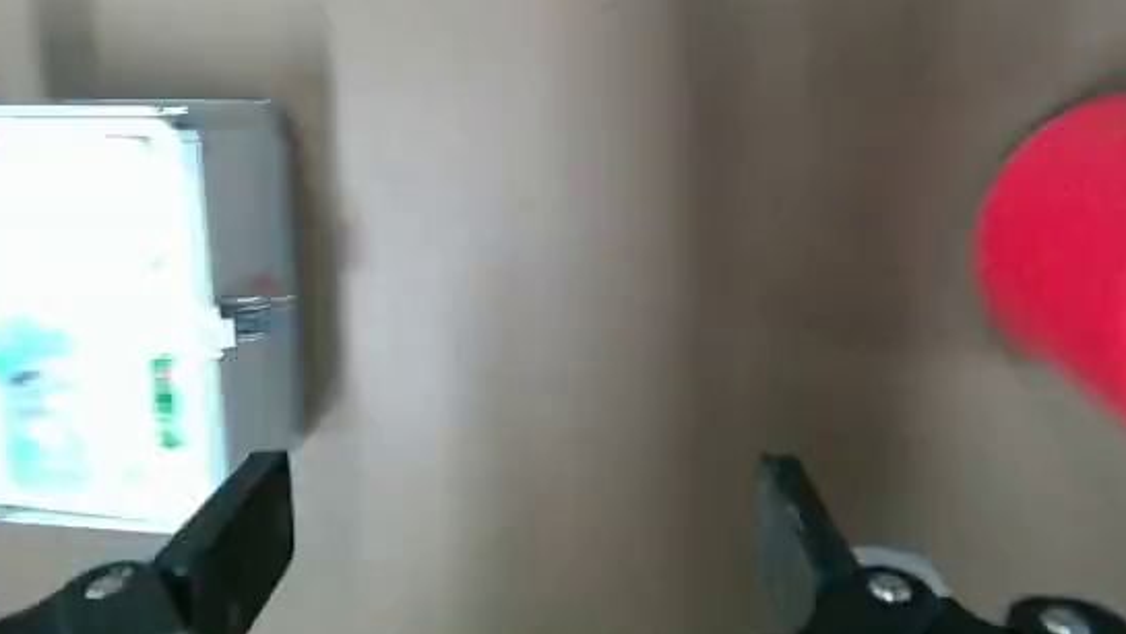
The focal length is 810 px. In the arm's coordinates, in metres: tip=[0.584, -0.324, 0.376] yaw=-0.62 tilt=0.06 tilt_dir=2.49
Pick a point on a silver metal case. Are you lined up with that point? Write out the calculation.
Silver metal case: at (104, 310)
Where the gripper would land: (604, 210)
Gap right in the image ≈ -0.297 m
Gap up in the image ≈ -0.050 m
Image right, in the arm's axes = (cos(yaw), sin(yaw)) = (cos(-0.62), sin(-0.62)) = (0.814, -0.581)
Image up, in the arm's axes = (-sin(yaw), cos(yaw)) = (0.581, 0.814)
Move = gap right * image right + gap up * image up = -0.297 * (0.814, -0.581) + (-0.050) * (0.581, 0.814) = (-0.271, 0.132) m
New position = tip + move = (0.584, -0.324) + (-0.271, 0.132) = (0.313, -0.192) m
Distance to move = sqrt((-0.271)^2 + 0.132^2) = 0.301 m
Lined up (within 0.02 m)? 0.301 >= 0.02, so no
